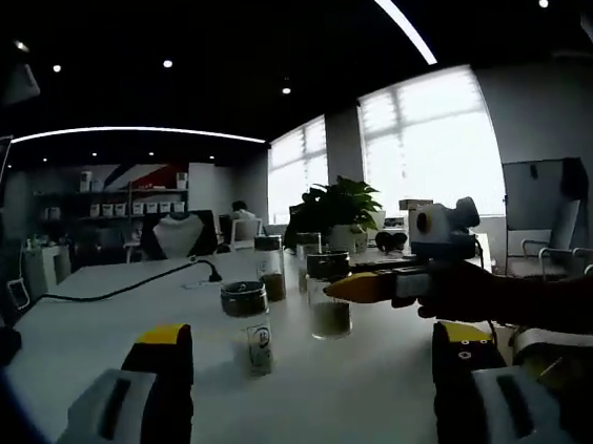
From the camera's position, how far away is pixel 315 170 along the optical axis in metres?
3.463

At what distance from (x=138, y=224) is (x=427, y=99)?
17.618 ft

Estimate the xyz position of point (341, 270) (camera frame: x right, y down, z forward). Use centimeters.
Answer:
(4.3, 4.7, 20.8)

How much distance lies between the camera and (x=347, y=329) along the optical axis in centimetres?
19.7

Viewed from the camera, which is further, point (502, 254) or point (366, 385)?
point (502, 254)

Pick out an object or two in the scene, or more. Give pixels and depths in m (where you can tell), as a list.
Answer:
- white table (318,398): 0.139 m
- potted plant (338,205): 1.021 m
- windows (433,136)

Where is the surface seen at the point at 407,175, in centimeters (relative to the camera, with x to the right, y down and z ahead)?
(126.3, -54.4, 228.2)

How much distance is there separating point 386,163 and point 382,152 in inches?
6.05

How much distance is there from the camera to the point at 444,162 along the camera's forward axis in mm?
1912

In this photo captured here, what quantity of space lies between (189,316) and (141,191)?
195.09 inches

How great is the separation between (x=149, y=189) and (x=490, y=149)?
574.2 cm

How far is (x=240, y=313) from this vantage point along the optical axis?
175mm

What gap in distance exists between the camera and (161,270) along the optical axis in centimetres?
69.3

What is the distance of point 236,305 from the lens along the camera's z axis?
17.6 centimetres

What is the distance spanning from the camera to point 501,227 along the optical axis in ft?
4.609

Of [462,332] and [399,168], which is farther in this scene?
[399,168]

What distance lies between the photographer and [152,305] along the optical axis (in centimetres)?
34.0
